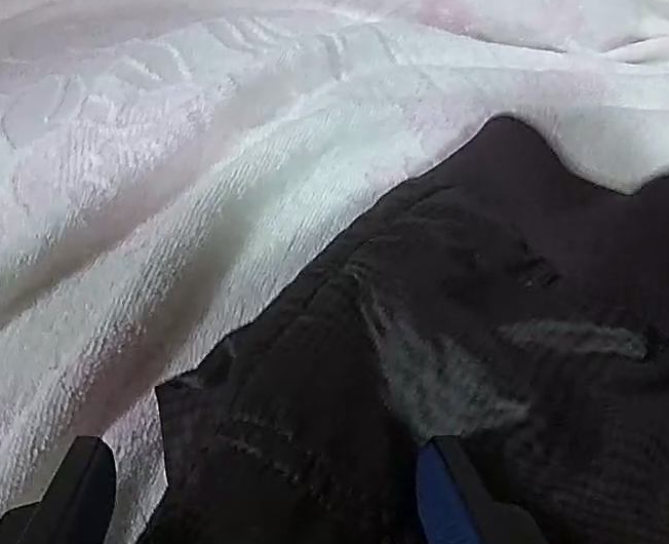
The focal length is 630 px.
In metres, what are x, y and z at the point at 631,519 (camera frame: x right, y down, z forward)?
(0.065, 0.051, 0.116)

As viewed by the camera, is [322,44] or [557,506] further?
[322,44]

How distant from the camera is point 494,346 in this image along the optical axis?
0.146 m

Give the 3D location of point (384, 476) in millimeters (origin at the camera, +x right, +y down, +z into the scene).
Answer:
(11, 42, 125)

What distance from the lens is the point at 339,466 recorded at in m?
0.124

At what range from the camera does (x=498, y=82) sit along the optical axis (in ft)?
1.027

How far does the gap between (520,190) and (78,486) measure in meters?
0.177

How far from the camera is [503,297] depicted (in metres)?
0.162

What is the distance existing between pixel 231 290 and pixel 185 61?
0.469ft

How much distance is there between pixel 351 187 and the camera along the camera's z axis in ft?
0.801

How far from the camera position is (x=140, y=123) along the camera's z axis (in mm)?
255

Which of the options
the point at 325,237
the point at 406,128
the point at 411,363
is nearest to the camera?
the point at 411,363

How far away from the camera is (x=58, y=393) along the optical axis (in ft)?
0.560

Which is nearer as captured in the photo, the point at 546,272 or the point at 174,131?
the point at 546,272

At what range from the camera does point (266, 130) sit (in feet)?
0.845

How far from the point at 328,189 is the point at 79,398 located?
0.123m

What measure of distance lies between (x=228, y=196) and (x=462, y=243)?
0.094 metres

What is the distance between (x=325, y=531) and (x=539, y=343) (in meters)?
0.071

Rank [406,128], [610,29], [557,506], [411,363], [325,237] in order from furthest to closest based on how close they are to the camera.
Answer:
[610,29] > [406,128] > [325,237] > [411,363] > [557,506]

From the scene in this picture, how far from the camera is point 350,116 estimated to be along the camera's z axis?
266mm

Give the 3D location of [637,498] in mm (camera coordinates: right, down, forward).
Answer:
(67, 48, 120)

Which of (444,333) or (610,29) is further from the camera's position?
(610,29)

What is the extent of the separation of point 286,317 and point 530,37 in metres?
0.292
